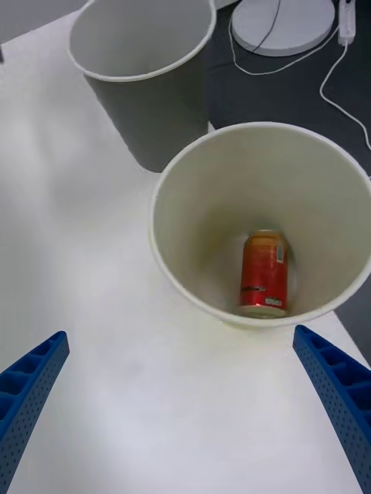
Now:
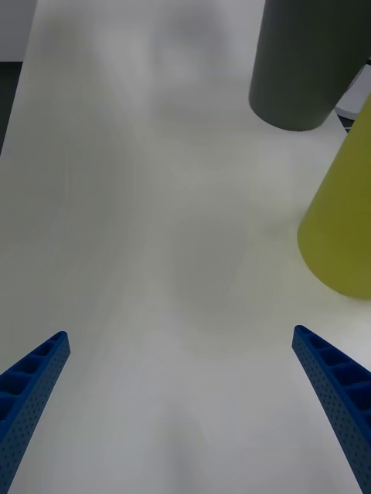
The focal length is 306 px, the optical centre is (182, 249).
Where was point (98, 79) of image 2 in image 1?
out of view
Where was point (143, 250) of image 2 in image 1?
[74, 349]
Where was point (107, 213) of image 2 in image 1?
[38, 326]
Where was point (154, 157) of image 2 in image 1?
[63, 254]
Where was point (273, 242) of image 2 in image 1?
[178, 300]
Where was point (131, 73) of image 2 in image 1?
[24, 171]
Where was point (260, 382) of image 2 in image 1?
[188, 431]
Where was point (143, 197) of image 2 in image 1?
[63, 298]
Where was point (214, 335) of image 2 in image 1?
[145, 404]
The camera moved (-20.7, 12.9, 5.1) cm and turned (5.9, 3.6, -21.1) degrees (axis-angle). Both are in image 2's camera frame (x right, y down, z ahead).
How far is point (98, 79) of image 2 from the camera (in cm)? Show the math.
In image 1: out of view, so can't triangulate
Depth ≈ 58.5 cm
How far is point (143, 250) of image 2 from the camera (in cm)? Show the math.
In image 1: (74, 349)
Lens distortion: small
Without the rotation = (74, 349) rotated by (-5.9, -3.6, 21.1) degrees = (11, 335)
Disparity in x = 11 - 143 = -132 px
Pixels from centre = 11 - 182 = -171 px
Depth = (focal length · move right - pixels from centre · move ahead) / disparity = (306 · (-20.7) - (-171) · 5.1) / (-132) = (-6334.2 - (-872.1)) / (-132) = -5462.1 / (-132) = 41.4 cm
